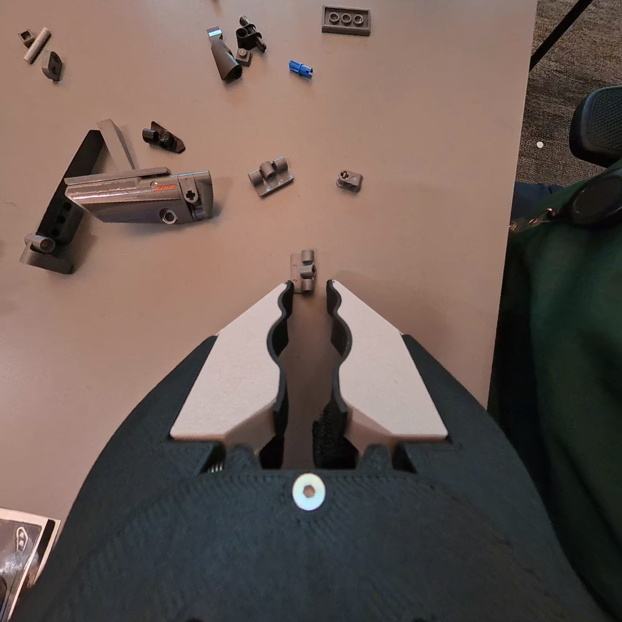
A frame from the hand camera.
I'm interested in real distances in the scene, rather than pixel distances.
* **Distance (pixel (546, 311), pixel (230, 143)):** 0.208 m.
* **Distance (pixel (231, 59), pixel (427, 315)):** 0.197 m.
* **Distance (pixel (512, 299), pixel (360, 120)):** 0.156 m.
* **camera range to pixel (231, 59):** 0.159 m.
